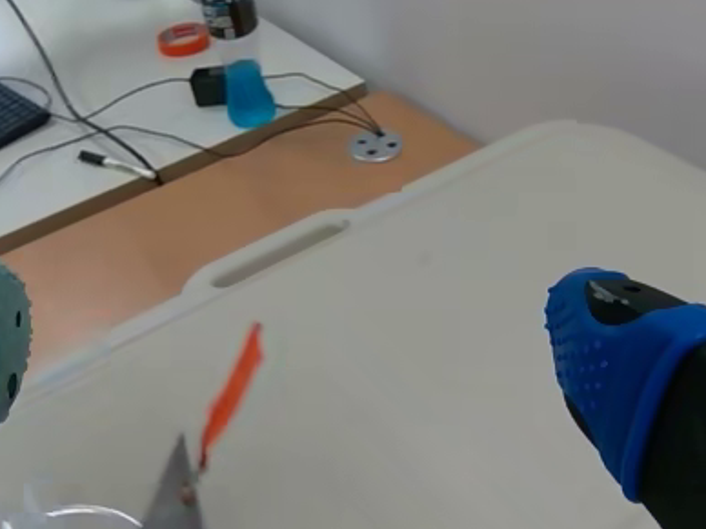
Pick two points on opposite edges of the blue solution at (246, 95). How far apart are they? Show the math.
Actual size ~ 8.8 cm
Edges: (233, 65), (259, 125)
Apparent size = sqrt((259 - 233)**2 + (125 - 65)**2) = 65 px
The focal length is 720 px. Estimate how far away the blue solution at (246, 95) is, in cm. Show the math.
Depth = focal length * actual size / apparent size = 720 * 8.8 / 65 = 97.5 cm
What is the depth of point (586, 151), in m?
0.514
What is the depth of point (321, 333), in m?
0.419
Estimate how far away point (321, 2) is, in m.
1.106
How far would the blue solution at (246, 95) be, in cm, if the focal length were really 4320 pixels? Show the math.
Depth = focal length * actual size / apparent size = 4320 * 8.8 / 65 = 584.9 cm
